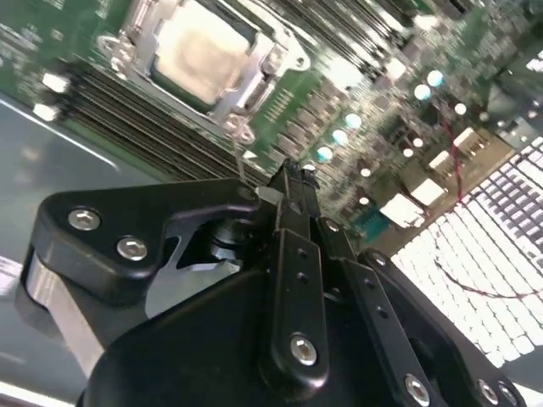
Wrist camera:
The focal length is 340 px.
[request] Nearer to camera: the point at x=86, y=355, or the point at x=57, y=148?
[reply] the point at x=86, y=355
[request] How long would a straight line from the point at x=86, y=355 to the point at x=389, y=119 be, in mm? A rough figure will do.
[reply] 195 millimetres
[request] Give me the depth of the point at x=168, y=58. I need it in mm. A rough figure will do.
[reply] 183 millimetres
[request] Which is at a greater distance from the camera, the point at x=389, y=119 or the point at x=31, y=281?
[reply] the point at x=389, y=119
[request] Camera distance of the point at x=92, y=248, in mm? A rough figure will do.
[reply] 65 millimetres
